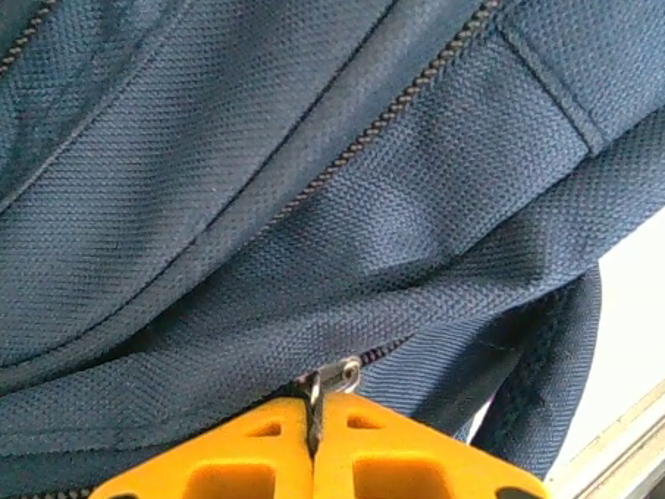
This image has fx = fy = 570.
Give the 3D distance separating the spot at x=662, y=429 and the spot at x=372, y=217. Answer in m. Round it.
They're about 0.33 m apart.
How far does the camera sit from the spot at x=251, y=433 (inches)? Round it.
Roughly 3 in from the viewpoint.
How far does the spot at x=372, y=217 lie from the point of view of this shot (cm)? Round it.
Roughly 9 cm.
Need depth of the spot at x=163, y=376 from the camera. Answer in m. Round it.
Maybe 0.09 m.
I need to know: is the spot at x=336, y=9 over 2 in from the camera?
yes
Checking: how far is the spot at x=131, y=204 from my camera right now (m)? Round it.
That's 0.09 m.
